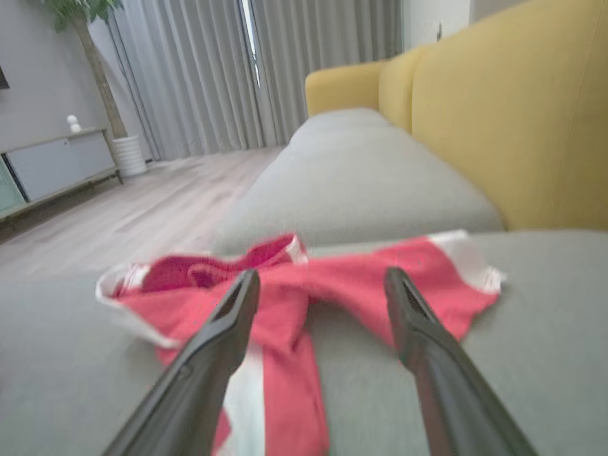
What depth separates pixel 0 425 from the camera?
21.0 cm

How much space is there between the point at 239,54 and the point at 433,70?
2839 mm

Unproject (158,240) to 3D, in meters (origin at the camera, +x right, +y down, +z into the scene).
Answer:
(-0.704, 0.065, 1.545)

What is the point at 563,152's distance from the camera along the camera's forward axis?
17.64 inches

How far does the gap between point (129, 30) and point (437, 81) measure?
3611 mm

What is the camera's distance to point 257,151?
344.9cm

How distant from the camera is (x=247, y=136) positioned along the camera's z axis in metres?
3.697

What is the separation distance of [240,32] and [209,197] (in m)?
2.136

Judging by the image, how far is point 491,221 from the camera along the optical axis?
54.4 cm

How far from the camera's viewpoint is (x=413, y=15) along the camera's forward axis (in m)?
2.541

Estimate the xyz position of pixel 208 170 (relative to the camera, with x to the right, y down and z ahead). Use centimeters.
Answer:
(-87.9, -53.1, 298.6)

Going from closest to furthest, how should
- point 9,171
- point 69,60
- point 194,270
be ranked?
point 194,270 → point 9,171 → point 69,60

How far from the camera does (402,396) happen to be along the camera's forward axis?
18.7cm

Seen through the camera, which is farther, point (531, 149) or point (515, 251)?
point (531, 149)

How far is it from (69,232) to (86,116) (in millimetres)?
1637

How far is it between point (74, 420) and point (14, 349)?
145mm

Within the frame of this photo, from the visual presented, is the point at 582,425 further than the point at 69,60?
No

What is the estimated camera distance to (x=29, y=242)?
1834 mm

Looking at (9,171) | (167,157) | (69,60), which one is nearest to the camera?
(9,171)

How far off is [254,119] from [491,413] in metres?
3.818

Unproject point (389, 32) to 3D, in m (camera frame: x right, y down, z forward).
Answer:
(0.841, -1.906, 3.141)

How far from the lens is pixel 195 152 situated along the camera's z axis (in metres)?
3.845

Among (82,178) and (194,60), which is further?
(194,60)
